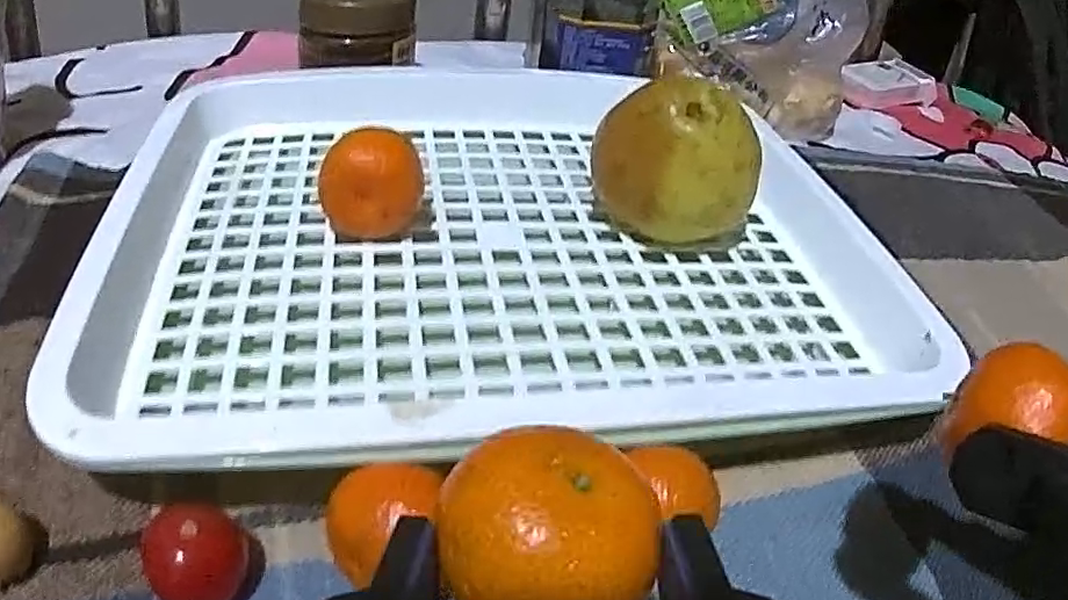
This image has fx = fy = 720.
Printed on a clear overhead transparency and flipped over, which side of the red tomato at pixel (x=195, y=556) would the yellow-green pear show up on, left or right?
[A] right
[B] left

B

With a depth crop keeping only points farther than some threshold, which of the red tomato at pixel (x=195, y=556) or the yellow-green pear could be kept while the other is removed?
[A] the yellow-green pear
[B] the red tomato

A

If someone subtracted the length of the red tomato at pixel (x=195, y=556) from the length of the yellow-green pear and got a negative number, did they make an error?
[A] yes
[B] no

A

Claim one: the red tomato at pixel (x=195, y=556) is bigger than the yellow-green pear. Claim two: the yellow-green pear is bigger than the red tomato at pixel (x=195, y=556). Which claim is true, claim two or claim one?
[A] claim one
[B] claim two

B

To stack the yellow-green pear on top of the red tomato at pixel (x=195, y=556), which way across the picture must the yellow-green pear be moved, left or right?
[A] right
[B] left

B

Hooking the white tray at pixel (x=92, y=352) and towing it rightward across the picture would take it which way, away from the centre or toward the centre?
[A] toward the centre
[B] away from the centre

A

